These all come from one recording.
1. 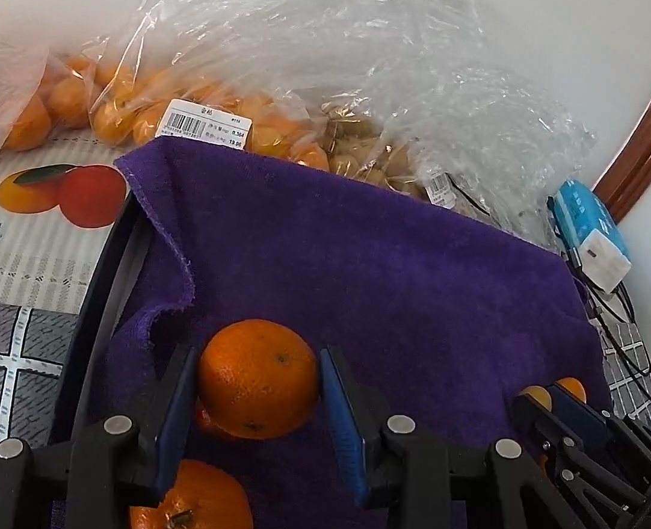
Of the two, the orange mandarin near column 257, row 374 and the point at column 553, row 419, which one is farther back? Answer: The point at column 553, row 419
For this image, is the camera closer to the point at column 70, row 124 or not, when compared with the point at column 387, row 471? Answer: No
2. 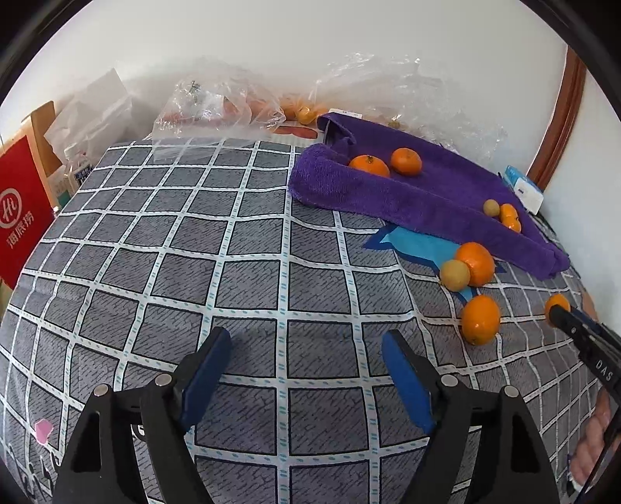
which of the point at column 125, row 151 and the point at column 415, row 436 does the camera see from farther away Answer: The point at column 125, row 151
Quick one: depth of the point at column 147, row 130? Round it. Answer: 15 inches
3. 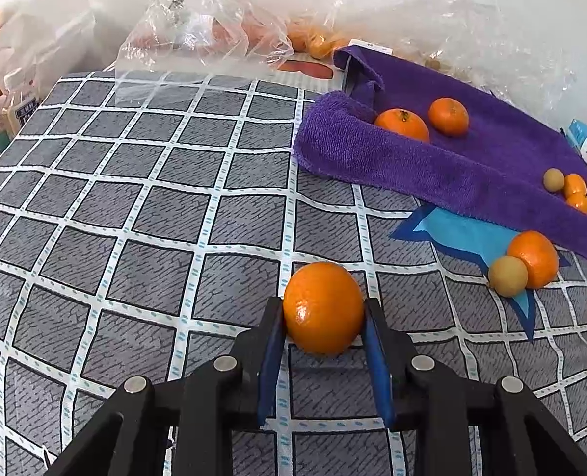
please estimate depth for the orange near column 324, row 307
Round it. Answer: 4 inches
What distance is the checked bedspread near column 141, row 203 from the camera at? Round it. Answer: 6 inches
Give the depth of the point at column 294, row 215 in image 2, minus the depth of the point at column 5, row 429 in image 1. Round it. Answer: 4 inches
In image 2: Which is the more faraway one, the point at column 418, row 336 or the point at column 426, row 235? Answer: The point at column 426, row 235
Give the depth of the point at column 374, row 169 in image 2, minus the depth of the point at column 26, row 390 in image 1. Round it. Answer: 4 inches
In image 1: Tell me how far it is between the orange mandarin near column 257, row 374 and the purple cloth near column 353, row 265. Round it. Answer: 5 inches
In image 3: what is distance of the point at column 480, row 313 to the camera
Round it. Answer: 5 inches
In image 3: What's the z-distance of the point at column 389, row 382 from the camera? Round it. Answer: 3 inches
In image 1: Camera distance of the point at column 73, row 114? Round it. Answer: 8 inches
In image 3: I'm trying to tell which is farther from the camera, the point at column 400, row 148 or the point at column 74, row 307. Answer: The point at column 400, row 148
